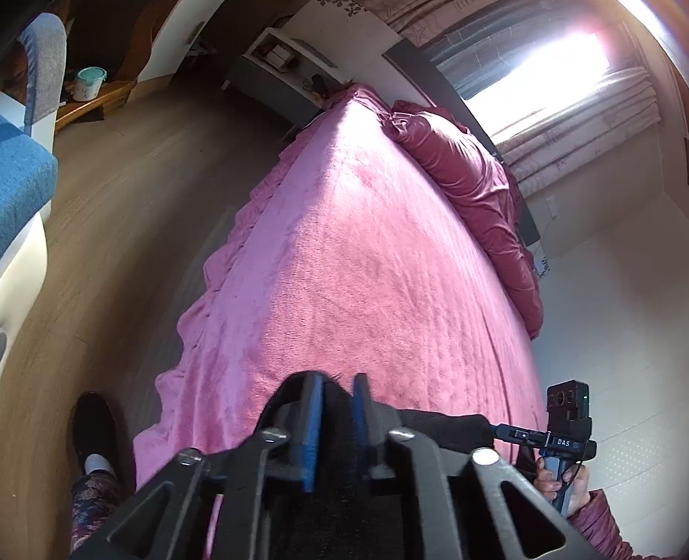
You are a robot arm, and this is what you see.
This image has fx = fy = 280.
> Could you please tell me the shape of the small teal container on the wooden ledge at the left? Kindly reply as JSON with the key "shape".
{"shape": "cylindrical"}
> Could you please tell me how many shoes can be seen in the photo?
One shoe
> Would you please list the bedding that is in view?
Pink bedcover, darker red bundled bedding
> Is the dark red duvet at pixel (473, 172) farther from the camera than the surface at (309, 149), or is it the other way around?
dark red duvet at pixel (473, 172)
